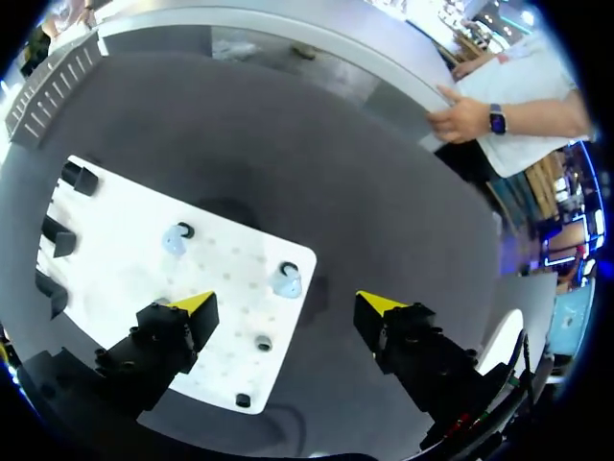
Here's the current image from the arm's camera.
Need depth of pixel (344, 119) from the camera. Reply in plain English.
Answer: That's 0.191m.
Let me check the distance from pixel (344, 119) to pixel (219, 187). Reply in plain English.
Answer: Around 0.145m, point to point.
How far is pixel (160, 186) from where the picture was taken? Reply in plain English.
Answer: 0.140m from the camera.
Along the optical axis, what's the offset from pixel (302, 100) to pixel (384, 70)? Reply in plain English.
Answer: Pixel (384, 70) sits 0.096m further back.
what depth is pixel (219, 187) at
Reply in plain English.
Answer: Depth: 0.151m.
Tell me the distance from the viewpoint to pixel (257, 316). Reply in plain English.
Answer: That's 0.134m.
